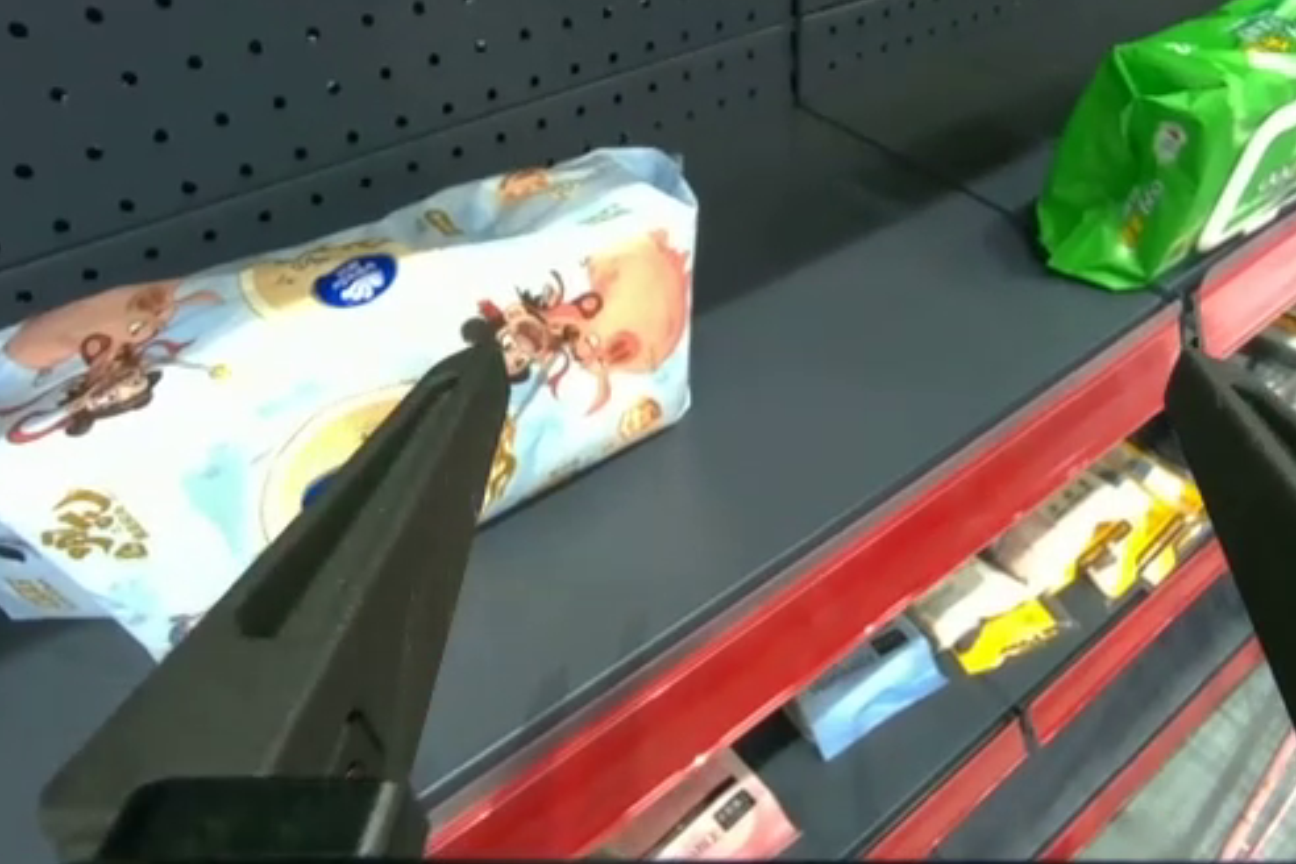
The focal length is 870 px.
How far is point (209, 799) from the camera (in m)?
0.065
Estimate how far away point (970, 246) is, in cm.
45.7
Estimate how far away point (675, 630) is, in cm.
29.3
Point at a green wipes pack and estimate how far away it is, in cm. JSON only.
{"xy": [1220, 106], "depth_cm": 35.1}
